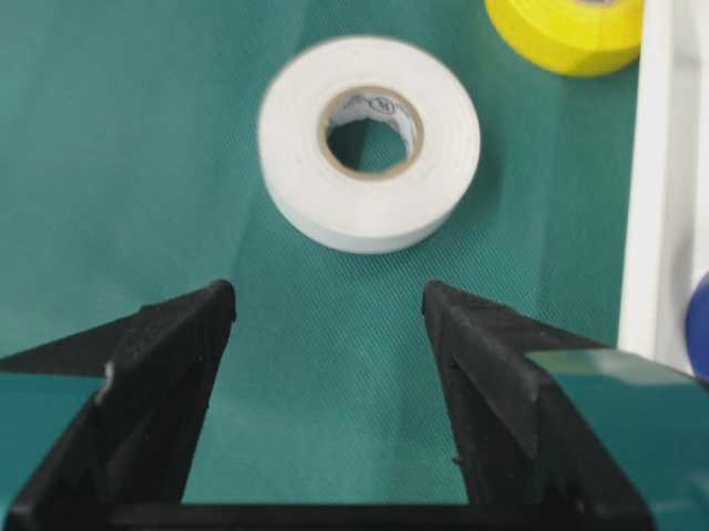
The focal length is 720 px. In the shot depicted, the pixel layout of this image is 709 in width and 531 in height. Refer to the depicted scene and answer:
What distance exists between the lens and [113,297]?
0.791 feet

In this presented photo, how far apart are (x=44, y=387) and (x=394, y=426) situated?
0.526 ft

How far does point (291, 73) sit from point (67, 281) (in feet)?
0.343

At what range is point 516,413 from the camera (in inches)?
3.95

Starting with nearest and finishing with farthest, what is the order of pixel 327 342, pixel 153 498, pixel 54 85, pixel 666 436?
1. pixel 666 436
2. pixel 153 498
3. pixel 327 342
4. pixel 54 85

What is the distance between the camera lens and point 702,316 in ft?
0.789

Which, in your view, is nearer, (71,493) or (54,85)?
(71,493)

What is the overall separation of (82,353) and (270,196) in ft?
0.523

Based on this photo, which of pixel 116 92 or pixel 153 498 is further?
pixel 116 92

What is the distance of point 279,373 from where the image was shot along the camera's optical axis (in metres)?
0.238

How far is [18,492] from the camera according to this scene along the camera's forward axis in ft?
0.251

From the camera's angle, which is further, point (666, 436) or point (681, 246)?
point (681, 246)

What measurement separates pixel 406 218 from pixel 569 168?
74 millimetres

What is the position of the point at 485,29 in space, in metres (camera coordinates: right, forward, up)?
(0.054, 0.285, 0.098)

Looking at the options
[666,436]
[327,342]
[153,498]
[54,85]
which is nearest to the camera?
[666,436]

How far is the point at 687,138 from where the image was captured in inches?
10.81

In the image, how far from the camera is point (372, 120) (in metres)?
0.268

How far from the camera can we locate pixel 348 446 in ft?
0.764

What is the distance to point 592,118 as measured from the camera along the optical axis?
27.6cm

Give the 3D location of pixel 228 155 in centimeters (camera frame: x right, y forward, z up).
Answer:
(-4.4, 26.0, 4.4)

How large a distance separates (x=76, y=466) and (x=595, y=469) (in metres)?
0.059

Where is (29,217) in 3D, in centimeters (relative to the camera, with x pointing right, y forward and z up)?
(-11.0, 24.7, 2.0)
